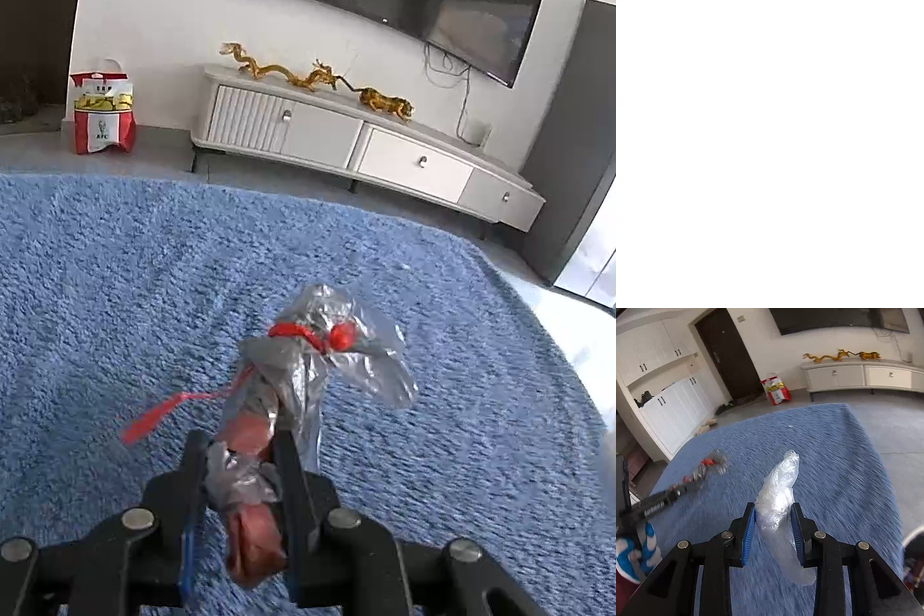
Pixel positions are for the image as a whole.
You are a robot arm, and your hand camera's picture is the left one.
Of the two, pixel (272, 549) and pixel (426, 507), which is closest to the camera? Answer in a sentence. Pixel (272, 549) is the nearer one.
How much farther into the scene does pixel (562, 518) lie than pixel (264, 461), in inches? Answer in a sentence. The gap is 3.0 in.
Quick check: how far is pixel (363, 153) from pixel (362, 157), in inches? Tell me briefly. Around 0.7 in, point to point.
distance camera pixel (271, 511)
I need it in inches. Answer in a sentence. It's roughly 3.3 in from the lens.
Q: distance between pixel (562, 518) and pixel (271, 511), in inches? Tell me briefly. Somewhere around 7.9 in.
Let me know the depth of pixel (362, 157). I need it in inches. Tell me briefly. Somewhere near 62.5 in.
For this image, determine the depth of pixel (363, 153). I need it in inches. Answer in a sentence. The camera is 62.0 in from pixel (363, 153).
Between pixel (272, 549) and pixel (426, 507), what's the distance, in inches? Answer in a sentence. I'd say 4.3 in.
